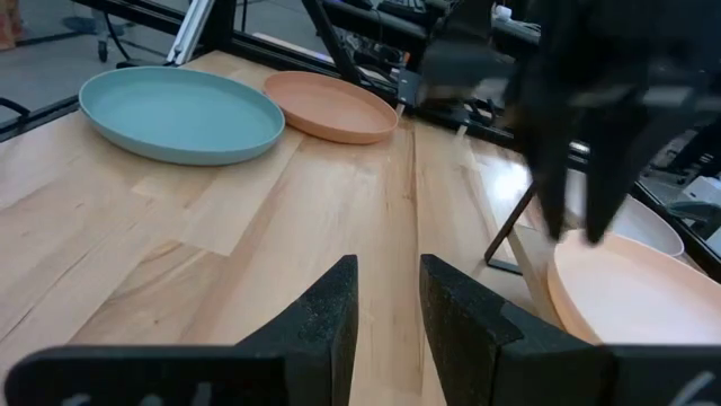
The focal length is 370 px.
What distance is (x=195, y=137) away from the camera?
340mm

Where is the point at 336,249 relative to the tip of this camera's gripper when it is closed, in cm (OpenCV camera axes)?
(-2.6, 1.6, 17.1)

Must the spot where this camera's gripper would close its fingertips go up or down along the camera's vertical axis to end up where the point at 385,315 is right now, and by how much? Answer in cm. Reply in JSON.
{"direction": "down", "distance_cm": 5.5}

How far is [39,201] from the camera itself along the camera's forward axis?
0.232m

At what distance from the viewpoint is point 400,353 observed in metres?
0.223

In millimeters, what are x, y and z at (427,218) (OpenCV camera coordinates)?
(69, 13, 354)

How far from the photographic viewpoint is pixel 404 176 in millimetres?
408

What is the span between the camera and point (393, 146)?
0.462 meters

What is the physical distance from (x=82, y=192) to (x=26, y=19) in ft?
8.774

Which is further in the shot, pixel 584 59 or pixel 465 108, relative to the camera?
pixel 465 108

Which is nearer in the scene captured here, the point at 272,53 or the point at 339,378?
the point at 339,378

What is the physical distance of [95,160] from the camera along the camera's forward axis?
0.278m

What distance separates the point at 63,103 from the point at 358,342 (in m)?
0.332

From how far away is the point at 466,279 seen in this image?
0.280 ft

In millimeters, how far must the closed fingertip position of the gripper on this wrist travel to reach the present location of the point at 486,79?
119

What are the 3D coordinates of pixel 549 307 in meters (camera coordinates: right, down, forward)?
(0.118, 0.063, 0.221)

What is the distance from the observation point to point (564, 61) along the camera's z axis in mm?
178

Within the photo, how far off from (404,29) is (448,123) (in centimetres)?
48.7

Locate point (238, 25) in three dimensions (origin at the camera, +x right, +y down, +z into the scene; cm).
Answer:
(-18.3, -27.9, 56.6)

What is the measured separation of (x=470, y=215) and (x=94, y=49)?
250.2 centimetres

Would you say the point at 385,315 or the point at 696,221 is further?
the point at 696,221

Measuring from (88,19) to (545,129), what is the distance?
2.995 metres

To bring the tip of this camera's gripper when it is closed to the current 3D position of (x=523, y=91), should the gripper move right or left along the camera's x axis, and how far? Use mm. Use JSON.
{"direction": "right", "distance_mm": 73}

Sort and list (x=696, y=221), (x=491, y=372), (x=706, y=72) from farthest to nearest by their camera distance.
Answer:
1. (x=696, y=221)
2. (x=706, y=72)
3. (x=491, y=372)

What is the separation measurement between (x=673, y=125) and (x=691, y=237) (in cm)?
42.5

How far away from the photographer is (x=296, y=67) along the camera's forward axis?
55.7 cm

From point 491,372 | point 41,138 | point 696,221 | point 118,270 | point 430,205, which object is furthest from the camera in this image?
point 696,221
